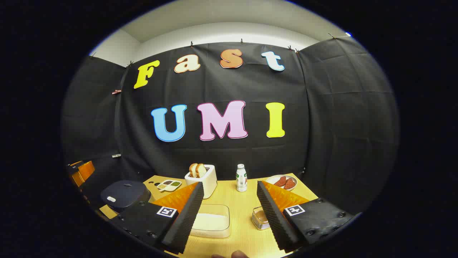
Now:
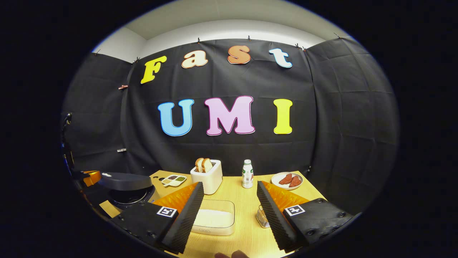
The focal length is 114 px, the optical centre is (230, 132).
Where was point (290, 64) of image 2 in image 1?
[283, 67]
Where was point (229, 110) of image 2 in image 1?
[221, 115]
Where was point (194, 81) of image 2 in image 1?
[186, 86]
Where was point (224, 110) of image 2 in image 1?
[217, 115]
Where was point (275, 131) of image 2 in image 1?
[268, 134]
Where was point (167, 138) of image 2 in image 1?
[161, 143]
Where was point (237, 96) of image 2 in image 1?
[229, 101]
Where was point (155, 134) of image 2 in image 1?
[149, 139]
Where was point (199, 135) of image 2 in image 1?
[193, 141]
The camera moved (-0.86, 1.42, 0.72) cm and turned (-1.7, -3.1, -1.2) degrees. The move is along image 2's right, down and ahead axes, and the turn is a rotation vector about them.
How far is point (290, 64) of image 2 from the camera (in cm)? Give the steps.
Same point in image 1: (283, 67)
Lens distortion: too large to triangulate
Depth by eye: about 80.0 cm
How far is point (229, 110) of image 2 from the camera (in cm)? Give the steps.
Same point in image 1: (221, 115)
Lens distortion: small
Corrected for the turn = (221, 115) rotated by (1.7, 3.1, 1.2) degrees = (228, 111)
Disparity in x = 228 - 229 = -1 px, too small to triangulate
Depth by eye: about 83.7 cm
